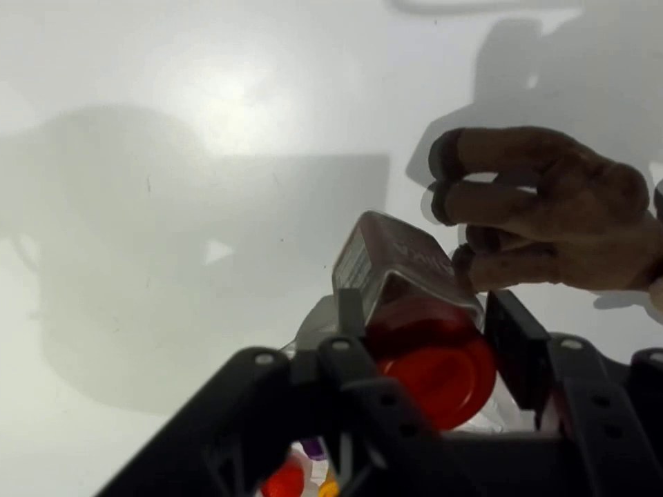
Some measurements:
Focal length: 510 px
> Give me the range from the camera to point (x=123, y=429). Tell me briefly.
Around 485 mm.
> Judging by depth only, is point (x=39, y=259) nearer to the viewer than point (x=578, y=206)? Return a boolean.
False
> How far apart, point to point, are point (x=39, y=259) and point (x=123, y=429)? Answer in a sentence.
It's about 184 mm.
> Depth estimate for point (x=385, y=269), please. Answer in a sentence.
I'd say 176 mm.
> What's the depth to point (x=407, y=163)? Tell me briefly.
353 mm or so.
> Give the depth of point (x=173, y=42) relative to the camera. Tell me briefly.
Roughly 332 mm.
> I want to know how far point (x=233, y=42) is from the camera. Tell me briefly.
Depth: 328 mm.
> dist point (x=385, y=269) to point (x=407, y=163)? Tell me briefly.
Estimated: 191 mm.
